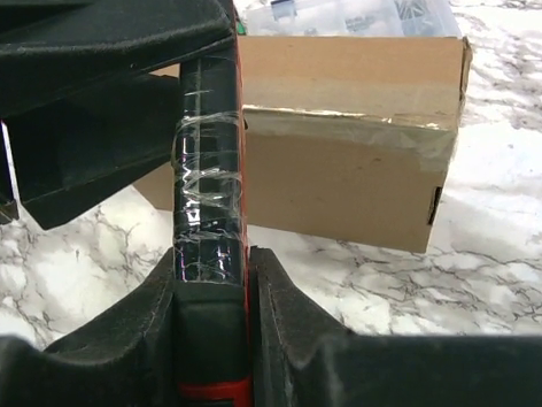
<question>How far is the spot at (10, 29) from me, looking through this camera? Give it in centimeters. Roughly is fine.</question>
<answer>11 cm.</answer>
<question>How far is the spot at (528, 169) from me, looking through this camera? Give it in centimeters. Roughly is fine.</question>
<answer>40 cm.</answer>
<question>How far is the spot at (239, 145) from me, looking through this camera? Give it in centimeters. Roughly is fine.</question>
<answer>12 cm.</answer>
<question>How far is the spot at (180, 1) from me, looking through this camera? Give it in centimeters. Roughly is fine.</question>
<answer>12 cm.</answer>
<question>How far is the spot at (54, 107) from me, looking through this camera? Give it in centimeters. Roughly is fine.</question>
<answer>14 cm.</answer>
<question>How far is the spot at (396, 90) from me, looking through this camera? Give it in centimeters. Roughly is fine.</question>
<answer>24 cm.</answer>
